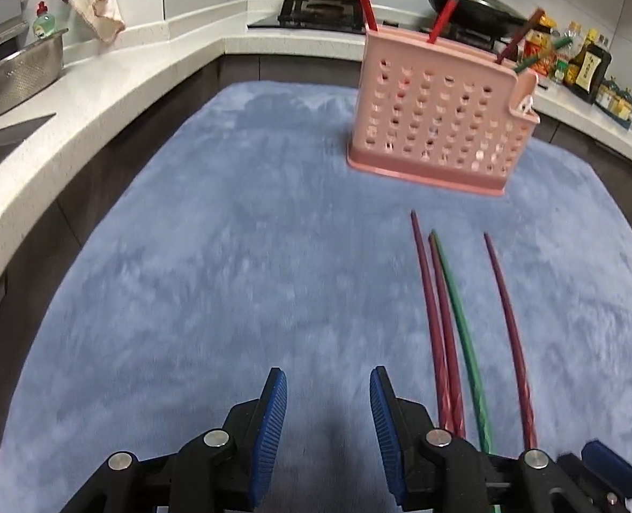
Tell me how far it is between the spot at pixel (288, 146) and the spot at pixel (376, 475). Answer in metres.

0.32 m

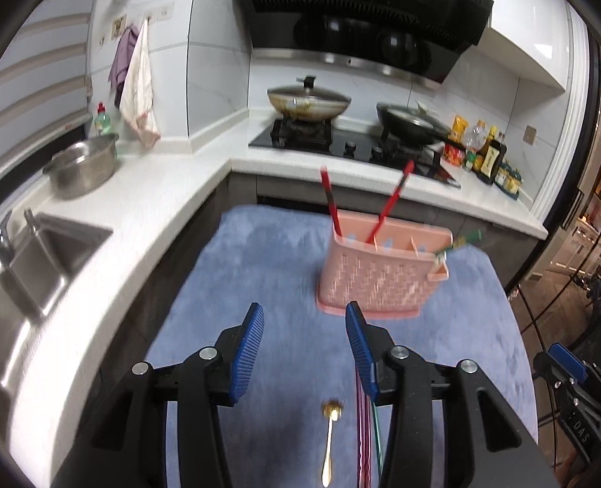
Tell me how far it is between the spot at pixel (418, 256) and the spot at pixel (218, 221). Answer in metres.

0.55 m

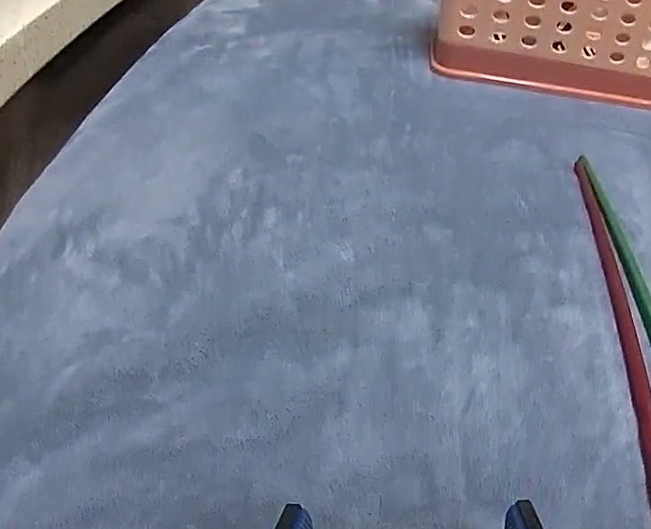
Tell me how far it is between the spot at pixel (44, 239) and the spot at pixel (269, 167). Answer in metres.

0.12 m

